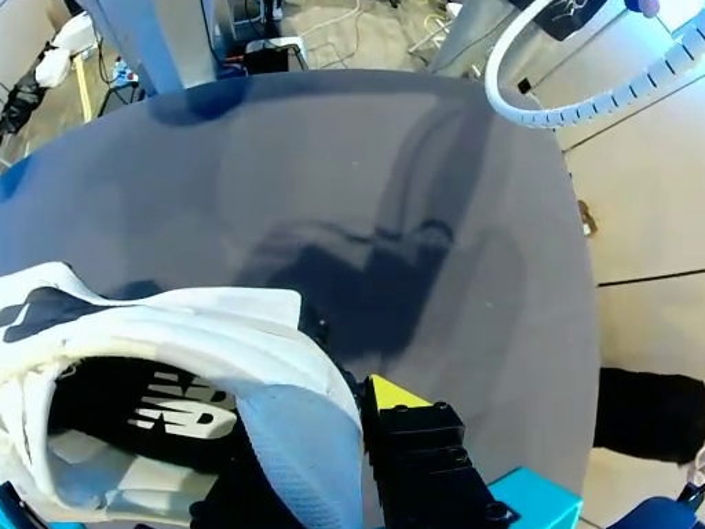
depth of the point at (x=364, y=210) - 0.330 meters
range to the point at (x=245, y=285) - 0.292 meters
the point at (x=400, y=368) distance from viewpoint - 0.313 meters
